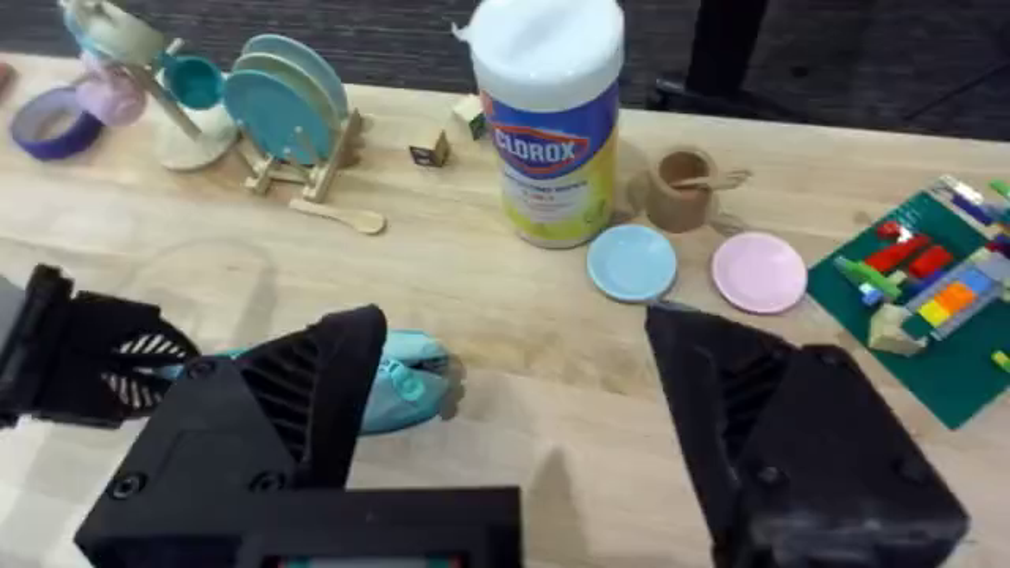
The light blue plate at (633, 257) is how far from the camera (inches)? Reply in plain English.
The light blue plate at (633, 257) appears at a camera distance of 20.8 inches.
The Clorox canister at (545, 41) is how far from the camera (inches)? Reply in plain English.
The Clorox canister at (545, 41) appears at a camera distance of 15.1 inches.
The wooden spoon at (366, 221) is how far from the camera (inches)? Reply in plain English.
The wooden spoon at (366, 221) appears at a camera distance of 23.3 inches.
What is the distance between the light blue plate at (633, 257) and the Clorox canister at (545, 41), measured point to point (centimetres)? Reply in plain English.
The straight-line distance between the light blue plate at (633, 257) and the Clorox canister at (545, 41) is 22.0 centimetres.
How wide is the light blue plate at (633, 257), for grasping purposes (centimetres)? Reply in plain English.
The physical width of the light blue plate at (633, 257) comes out to 7.9 centimetres.
